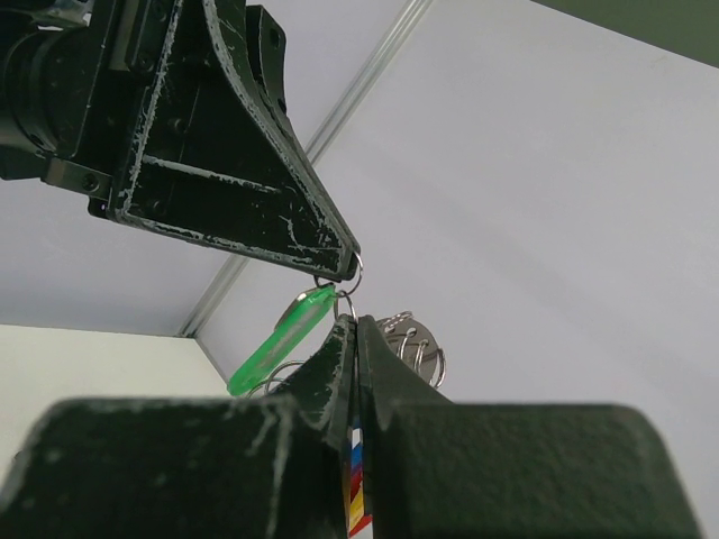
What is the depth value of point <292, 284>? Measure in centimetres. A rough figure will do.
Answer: Approx. 90 cm.
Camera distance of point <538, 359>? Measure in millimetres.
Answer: Approx. 658 mm.
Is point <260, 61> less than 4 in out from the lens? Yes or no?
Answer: No.
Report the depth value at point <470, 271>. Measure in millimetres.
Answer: Approx. 734 mm.
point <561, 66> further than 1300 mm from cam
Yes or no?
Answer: No.
